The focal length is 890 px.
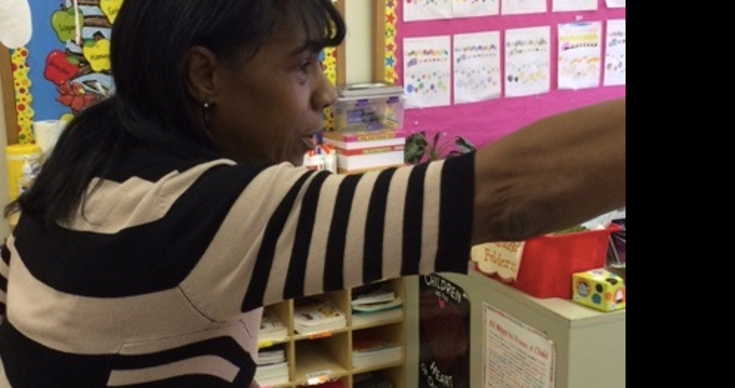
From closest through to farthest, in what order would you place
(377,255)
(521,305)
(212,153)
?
(377,255)
(212,153)
(521,305)

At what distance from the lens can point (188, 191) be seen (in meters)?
0.72

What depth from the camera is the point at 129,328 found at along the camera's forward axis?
2.49ft

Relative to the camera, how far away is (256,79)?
0.88m

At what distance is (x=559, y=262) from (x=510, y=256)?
0.50 feet

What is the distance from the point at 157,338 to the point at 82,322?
0.07 metres

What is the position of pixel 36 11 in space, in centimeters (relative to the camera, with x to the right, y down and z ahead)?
(-117, -65, 304)

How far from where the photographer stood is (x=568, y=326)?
97.4 inches

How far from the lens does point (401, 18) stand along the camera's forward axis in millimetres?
3590

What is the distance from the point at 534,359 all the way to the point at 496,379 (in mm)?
260

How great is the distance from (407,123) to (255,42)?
285 centimetres

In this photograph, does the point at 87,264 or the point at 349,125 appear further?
the point at 349,125

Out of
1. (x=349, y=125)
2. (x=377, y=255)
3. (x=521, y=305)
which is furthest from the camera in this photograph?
(x=349, y=125)

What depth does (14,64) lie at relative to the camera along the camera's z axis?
3.04 meters

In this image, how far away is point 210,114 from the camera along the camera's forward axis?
0.89 meters

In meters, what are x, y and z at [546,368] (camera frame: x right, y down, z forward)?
(0.50, 0.49, 2.56)

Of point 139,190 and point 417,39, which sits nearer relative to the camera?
point 139,190

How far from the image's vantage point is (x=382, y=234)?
671 mm

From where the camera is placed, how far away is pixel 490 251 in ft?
9.17

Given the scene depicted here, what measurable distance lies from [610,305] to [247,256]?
6.51 feet

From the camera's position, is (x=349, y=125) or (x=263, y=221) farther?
(x=349, y=125)

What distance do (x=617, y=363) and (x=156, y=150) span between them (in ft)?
6.62

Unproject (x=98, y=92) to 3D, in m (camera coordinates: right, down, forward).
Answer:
(-0.97, -0.37, 3.14)
